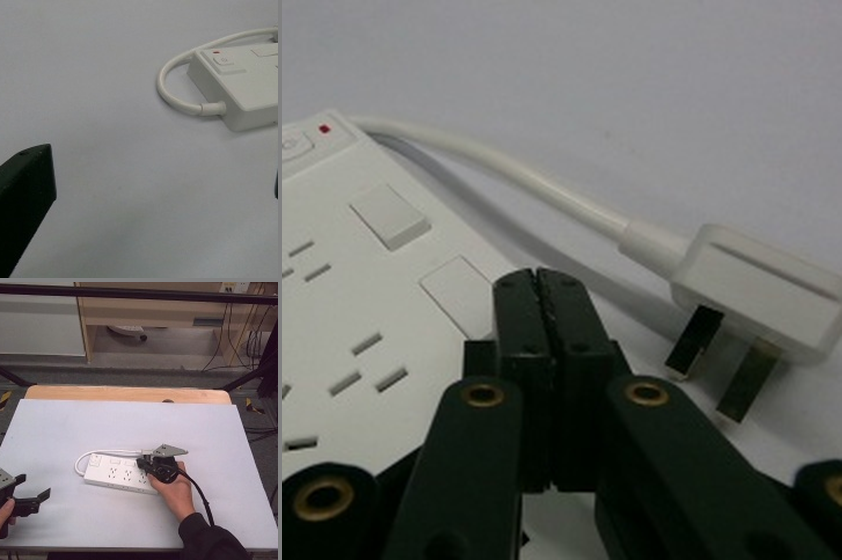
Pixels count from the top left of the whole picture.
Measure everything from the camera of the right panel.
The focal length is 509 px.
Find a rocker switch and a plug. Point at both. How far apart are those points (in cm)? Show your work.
Rocker switch: at (457, 290), depth ≈ 12.6 cm
Plug: at (770, 295), depth ≈ 10.4 cm
Difference in the image plane ≈ 6.6 cm
Depth difference = 12.6 - 10.4 = 2.2 cm
Straight-line distance = √(difference in the image plane² + depth difference²) = √(6.6² + 2.2²) = 7.0 cm
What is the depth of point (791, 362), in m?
0.121
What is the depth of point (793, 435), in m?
0.116
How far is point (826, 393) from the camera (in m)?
0.121
